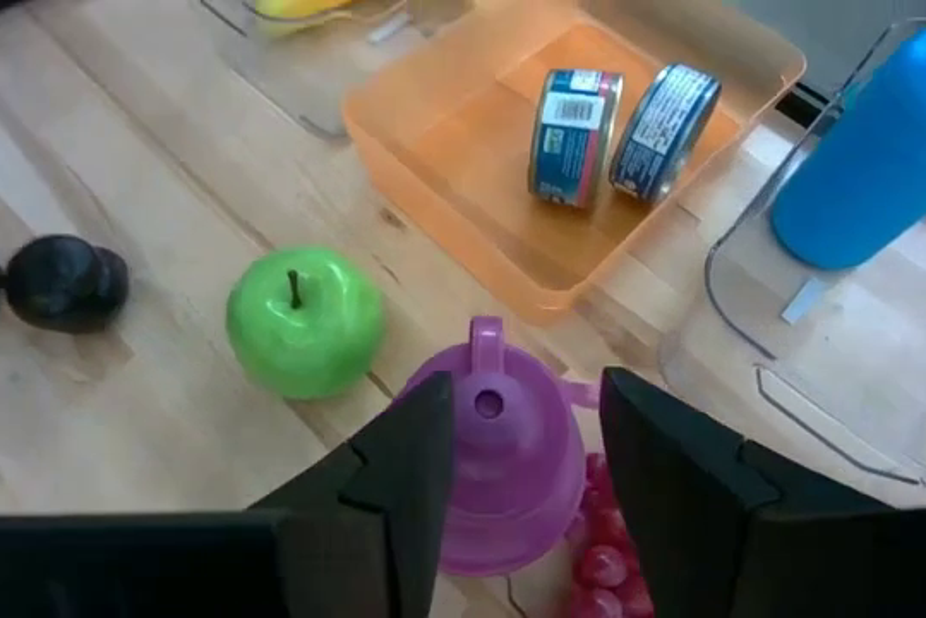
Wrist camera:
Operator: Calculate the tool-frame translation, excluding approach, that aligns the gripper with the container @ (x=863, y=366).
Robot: The in-plane displacement from the gripper axis to the container @ (x=863, y=366) amounts to 22.2 centimetres to the right and 10.0 centimetres down.
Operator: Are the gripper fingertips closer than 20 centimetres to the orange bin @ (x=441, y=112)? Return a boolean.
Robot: false
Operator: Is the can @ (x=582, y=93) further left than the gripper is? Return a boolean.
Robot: false
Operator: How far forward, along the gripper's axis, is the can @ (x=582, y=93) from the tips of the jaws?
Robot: It's 24.4 centimetres.
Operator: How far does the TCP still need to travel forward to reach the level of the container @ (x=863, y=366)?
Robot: That'd be 21.1 centimetres.
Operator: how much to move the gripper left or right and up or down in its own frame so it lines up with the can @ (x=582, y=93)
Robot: The sideways and vertical offset from the gripper's axis to the can @ (x=582, y=93) is 4.4 centimetres to the right and 5.6 centimetres up.
